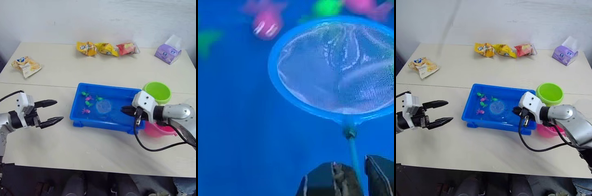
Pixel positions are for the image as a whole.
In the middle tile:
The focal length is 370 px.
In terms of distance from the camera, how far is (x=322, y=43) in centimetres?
19.1

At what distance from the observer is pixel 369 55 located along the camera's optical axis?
0.188 metres

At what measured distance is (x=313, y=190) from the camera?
0.238 ft

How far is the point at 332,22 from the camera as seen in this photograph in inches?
7.76

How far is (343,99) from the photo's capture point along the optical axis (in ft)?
0.556

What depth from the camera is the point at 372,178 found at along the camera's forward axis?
0.078 meters

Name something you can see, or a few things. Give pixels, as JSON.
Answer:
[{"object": "net", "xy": [345, 71]}]

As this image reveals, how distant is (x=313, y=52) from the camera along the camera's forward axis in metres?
0.188

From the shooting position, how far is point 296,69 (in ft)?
0.593

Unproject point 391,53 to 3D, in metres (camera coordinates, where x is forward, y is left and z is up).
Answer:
(0.186, -0.049, 0.023)

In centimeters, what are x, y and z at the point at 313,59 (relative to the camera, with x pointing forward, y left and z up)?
(18.6, -0.9, 1.9)
